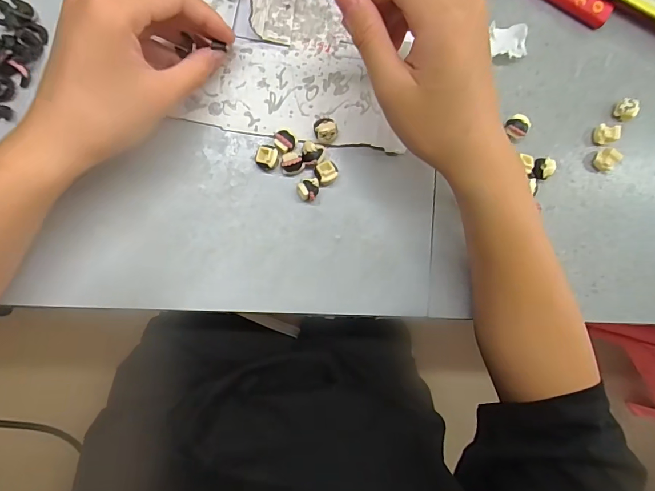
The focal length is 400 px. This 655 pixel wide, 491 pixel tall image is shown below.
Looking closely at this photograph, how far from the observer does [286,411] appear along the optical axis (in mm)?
349

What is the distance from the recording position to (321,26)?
0.947ft

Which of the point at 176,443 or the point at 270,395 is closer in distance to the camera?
the point at 176,443

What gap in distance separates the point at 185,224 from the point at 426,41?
0.628ft

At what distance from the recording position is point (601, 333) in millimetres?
1144

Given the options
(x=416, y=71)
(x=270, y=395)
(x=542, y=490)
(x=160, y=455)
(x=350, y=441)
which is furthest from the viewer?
(x=270, y=395)

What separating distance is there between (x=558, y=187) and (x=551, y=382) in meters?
0.147

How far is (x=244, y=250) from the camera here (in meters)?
0.289

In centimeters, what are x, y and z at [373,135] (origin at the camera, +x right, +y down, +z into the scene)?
(3.3, -8.1, 29.4)

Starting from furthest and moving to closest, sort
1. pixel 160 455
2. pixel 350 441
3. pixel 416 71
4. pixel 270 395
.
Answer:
pixel 270 395 > pixel 350 441 > pixel 160 455 > pixel 416 71

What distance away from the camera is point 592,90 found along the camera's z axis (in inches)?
12.44

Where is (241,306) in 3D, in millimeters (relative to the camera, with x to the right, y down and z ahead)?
(-63, 44, 289)

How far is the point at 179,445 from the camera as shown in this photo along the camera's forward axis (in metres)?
0.303

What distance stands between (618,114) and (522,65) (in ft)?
0.273

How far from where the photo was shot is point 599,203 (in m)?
0.321

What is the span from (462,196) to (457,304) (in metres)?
0.103

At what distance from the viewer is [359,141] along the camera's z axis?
0.292 metres

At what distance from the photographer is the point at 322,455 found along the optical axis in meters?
0.317

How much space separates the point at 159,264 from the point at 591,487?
31.3 cm

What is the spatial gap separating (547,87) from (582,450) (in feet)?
0.851

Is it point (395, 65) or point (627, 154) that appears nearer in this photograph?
point (395, 65)

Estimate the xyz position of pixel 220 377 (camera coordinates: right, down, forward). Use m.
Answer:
(-0.099, 0.120, 0.362)

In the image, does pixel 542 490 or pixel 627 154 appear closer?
pixel 542 490
